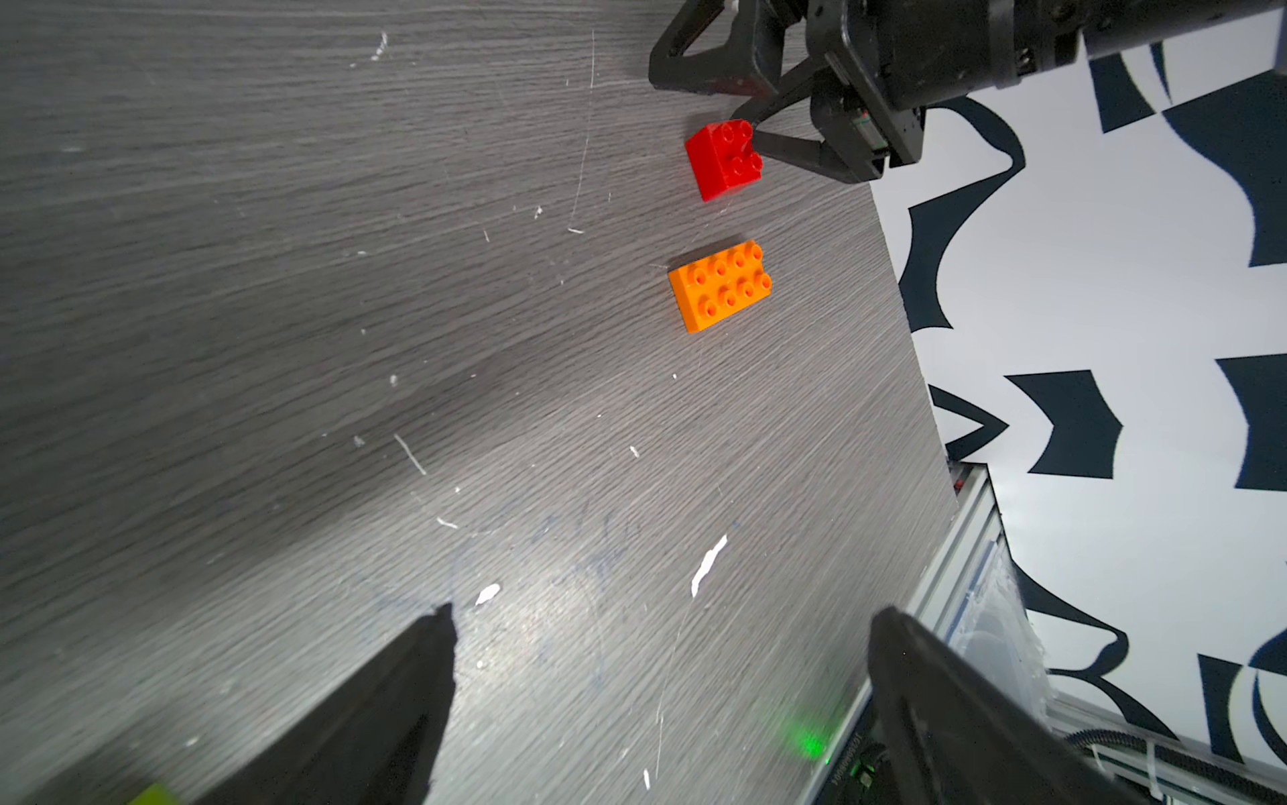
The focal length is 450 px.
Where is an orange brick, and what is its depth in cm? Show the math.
Location: (721, 283)
Endpoints: (711, 256), (734, 313)
Size in the image = √((734 - 711)² + (313 - 256)²) = 61 px
Physical size ≈ 3.1 cm
Depth = focal length · physical size / size in the image = 450 · 3.1 / 61 = 22.9 cm
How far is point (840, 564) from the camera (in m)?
0.30
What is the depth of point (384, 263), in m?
0.16
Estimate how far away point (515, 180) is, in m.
0.19
